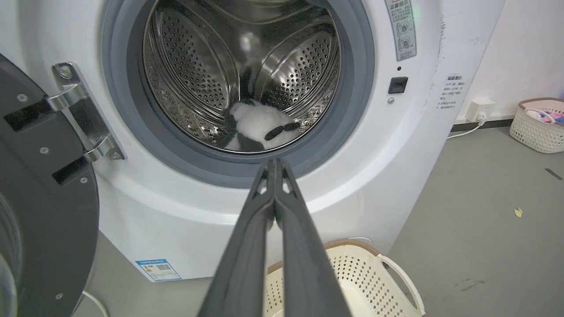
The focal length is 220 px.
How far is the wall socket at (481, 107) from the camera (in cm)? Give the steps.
True span: about 10.4 cm
Edge pixels: (475, 121), (485, 99)
Span in the image = sqrt((485 - 475)^2 + (121 - 99)^2) = 24 px
Depth = focal length * true span / span in the image = 220 * 10.4 / 24 = 95.3 cm
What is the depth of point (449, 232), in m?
0.614
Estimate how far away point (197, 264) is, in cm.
49.5
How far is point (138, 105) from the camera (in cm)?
28.6
